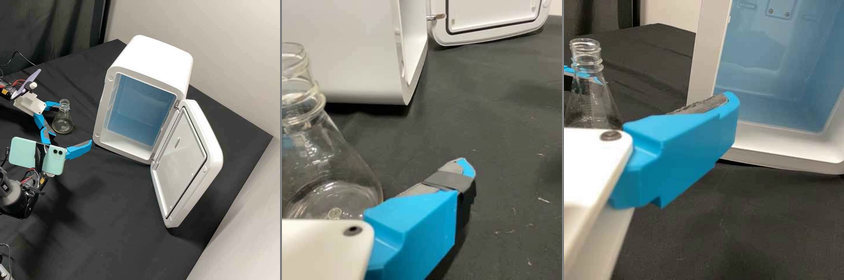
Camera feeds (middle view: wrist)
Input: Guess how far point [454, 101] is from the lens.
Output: It's 35.5 cm away.
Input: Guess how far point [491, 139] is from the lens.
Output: It's 28.4 cm away.
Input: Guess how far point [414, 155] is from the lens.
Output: It's 27.0 cm away.
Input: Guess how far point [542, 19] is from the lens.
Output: It's 56.1 cm away.
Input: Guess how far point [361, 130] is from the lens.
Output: It's 31.1 cm away.
